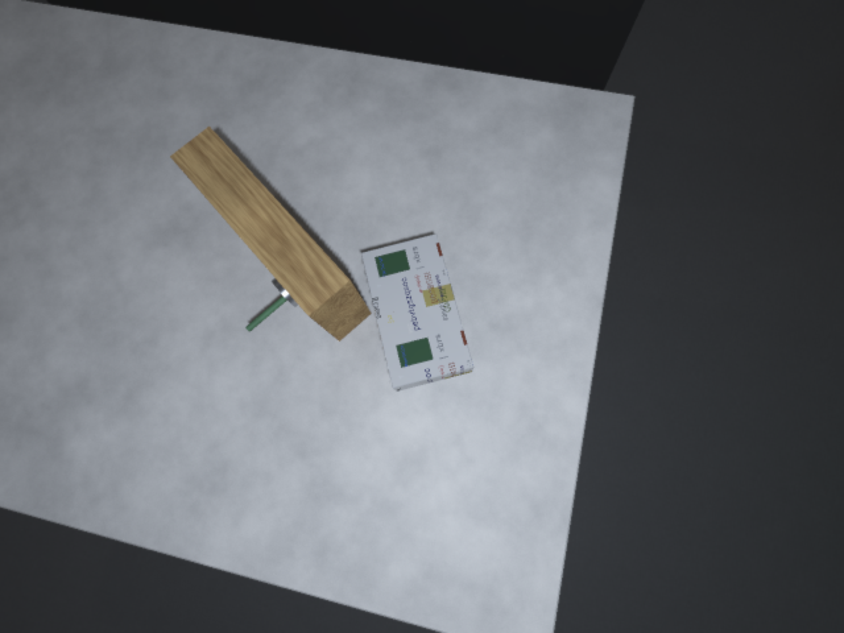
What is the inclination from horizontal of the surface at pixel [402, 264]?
approx. 0 degrees
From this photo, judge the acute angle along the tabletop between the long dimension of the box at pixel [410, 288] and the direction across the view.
approx. 76 degrees
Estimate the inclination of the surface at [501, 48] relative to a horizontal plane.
approx. 90 degrees
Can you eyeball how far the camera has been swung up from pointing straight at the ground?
approx. 14 degrees
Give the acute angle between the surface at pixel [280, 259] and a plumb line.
approx. 90 degrees
